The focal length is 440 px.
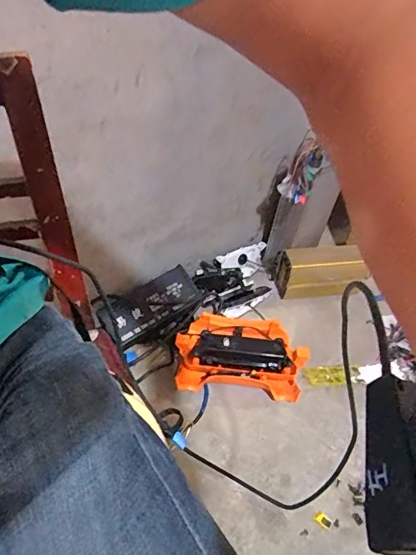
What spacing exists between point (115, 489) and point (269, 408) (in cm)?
65.7

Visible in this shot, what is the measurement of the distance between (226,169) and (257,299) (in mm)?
318

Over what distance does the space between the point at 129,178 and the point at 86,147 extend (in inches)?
5.89

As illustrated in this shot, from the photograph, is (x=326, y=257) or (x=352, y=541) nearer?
(x=352, y=541)

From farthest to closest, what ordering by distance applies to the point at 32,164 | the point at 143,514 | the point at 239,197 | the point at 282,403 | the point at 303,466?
1. the point at 239,197
2. the point at 282,403
3. the point at 303,466
4. the point at 32,164
5. the point at 143,514

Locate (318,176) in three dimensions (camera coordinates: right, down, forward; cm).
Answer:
(25.2, -23.0, 100.3)

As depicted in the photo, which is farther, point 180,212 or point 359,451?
point 180,212

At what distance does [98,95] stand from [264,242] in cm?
60.8

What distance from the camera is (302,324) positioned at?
1040 millimetres

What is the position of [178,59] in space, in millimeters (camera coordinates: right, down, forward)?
(-49, -358, 732)

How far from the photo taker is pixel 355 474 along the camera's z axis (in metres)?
0.800

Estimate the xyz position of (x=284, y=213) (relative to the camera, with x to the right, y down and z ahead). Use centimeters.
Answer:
(19.2, -16.0, 109.9)

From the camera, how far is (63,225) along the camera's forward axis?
1.621 feet

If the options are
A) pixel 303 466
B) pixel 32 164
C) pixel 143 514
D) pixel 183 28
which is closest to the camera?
pixel 143 514

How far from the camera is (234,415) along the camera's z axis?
0.868 meters

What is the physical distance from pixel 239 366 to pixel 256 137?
490mm

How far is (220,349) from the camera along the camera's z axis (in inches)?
34.79

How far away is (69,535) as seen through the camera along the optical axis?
0.820 feet

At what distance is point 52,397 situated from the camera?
288mm

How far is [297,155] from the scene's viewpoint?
3.145 ft

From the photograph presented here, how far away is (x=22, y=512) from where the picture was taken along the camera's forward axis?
255 millimetres

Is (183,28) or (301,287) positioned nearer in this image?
(183,28)

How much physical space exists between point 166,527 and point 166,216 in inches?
28.52
